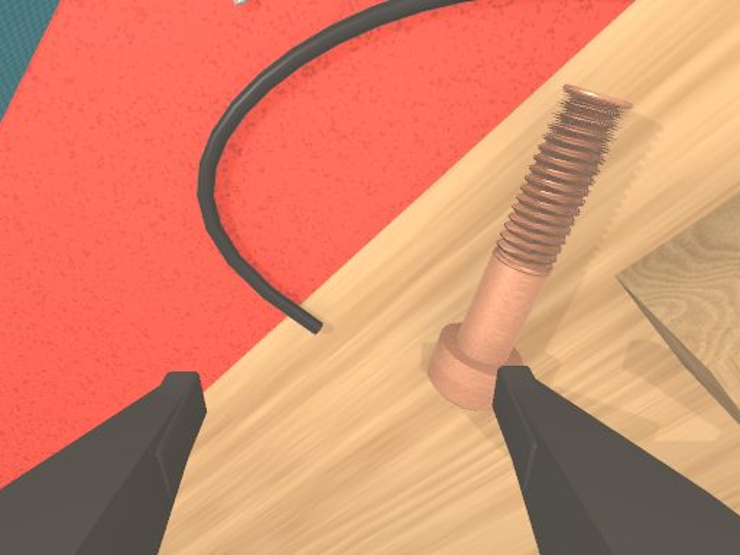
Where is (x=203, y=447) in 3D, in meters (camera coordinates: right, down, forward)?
(-0.077, 0.078, 0.215)

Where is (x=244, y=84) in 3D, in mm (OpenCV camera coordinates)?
(-39, -60, 144)

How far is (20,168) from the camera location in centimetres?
15.7

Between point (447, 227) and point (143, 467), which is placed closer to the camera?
point (143, 467)

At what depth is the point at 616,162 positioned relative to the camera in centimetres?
15.3

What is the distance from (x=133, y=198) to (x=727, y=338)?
0.187 m

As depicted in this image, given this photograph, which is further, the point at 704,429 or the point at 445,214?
the point at 704,429

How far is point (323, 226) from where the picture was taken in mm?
165

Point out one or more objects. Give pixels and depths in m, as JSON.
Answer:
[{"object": "bolt", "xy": [525, 252], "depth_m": 0.143}]

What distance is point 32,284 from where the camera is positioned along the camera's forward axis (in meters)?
0.178

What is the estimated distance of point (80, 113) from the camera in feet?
0.488

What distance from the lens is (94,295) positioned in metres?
0.180

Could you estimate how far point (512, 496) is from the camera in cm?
22.7

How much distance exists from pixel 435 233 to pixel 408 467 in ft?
0.388

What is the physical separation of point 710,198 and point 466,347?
0.318 feet

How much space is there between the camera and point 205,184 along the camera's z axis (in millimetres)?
152

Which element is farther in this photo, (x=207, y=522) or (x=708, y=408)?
(x=207, y=522)

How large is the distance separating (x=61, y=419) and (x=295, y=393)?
0.356 feet
